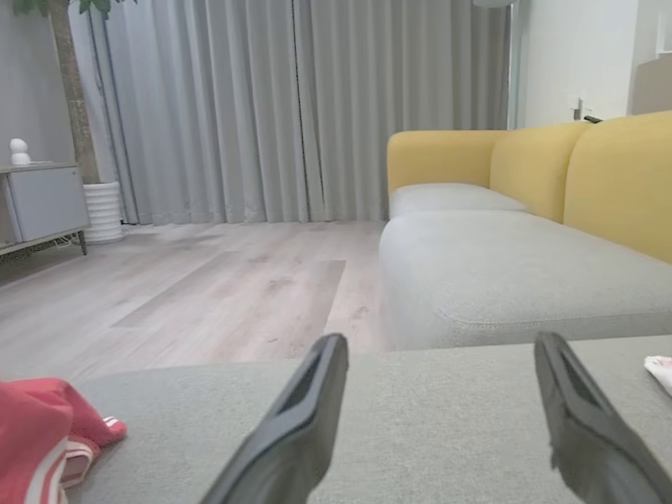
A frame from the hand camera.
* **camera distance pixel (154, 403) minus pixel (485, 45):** -10.3ft.
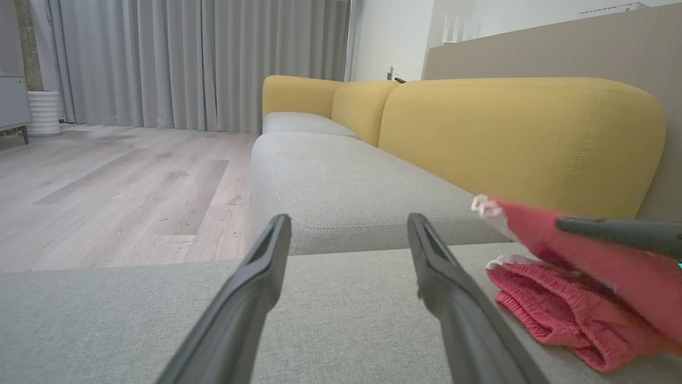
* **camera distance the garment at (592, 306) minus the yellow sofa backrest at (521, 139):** -1.7ft.
